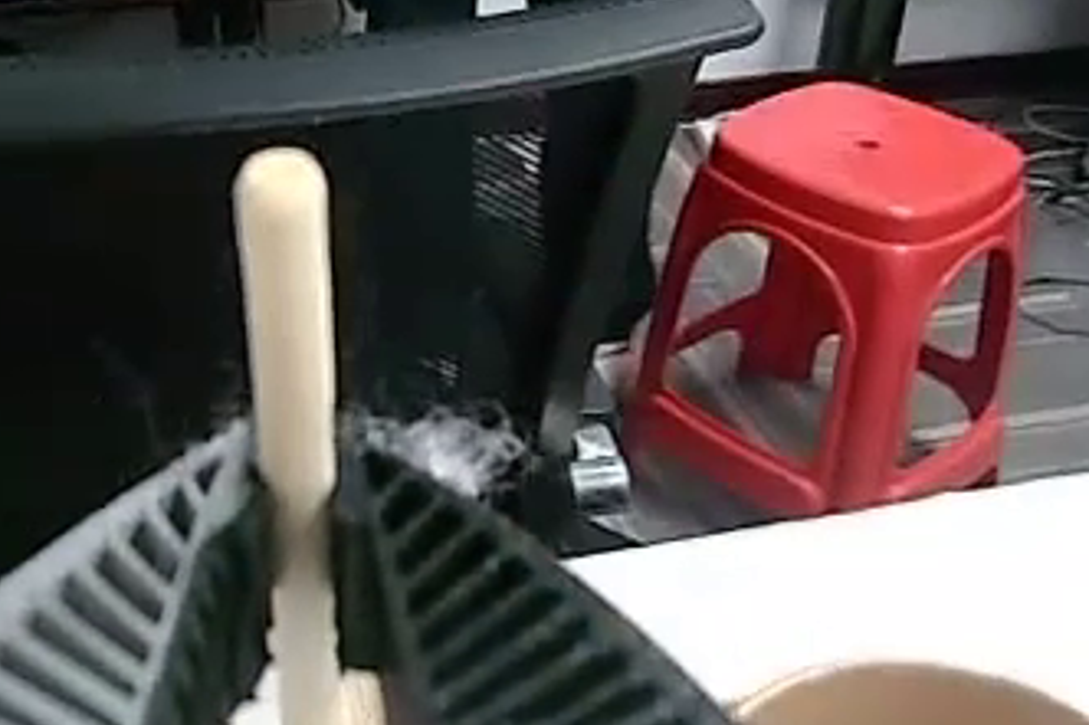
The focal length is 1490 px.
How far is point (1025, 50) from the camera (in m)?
2.562
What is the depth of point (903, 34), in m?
2.505
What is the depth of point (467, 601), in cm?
10.2
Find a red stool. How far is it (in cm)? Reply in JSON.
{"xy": [874, 195], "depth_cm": 137.9}
